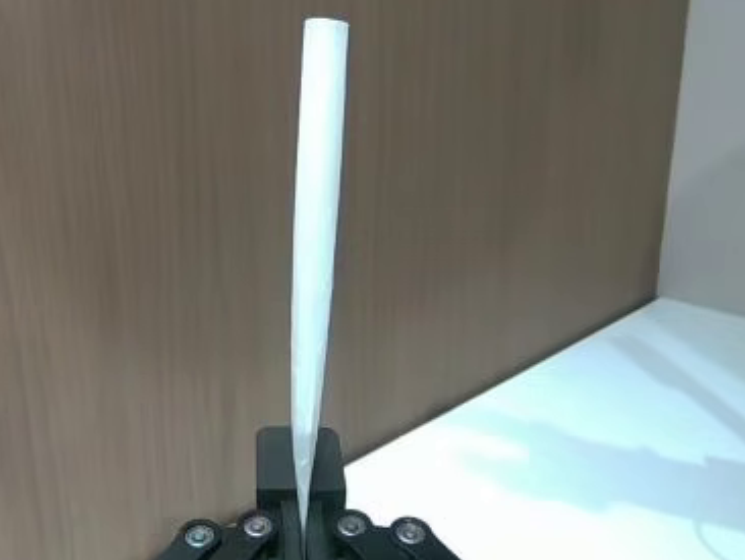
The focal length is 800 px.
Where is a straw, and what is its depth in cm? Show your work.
Pixel: (314, 296)
Edge pixels: (299, 550), (326, 19)
Size in pixels = √((326 - 299)² + (550 - 19)²) = 532 px
Physical size ≈ 10.2 cm
Distance = focal length · physical size / size in pixels = 800 · 10.2 / 532 = 15.3 cm
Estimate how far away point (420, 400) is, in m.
0.591
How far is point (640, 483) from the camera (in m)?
0.511
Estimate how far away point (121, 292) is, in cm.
40.1
